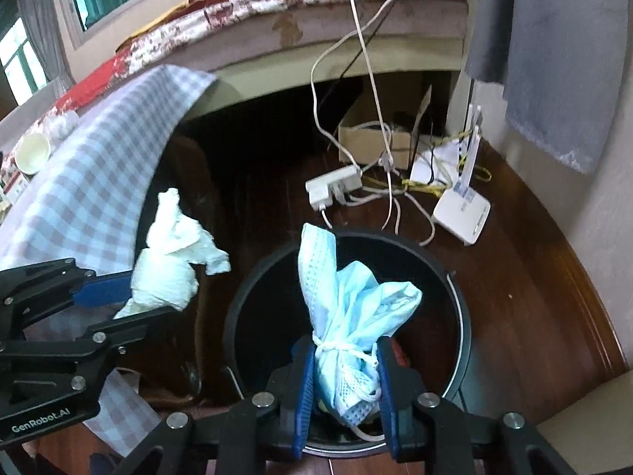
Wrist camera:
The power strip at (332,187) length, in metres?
about 0.132 metres
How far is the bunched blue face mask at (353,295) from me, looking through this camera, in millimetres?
about 111 millimetres
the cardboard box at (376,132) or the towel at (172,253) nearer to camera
the towel
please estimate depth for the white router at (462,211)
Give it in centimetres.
about 58.4 centimetres
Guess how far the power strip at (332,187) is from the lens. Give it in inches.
about 25.7 inches
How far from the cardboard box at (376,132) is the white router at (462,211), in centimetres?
about 29.3 centimetres
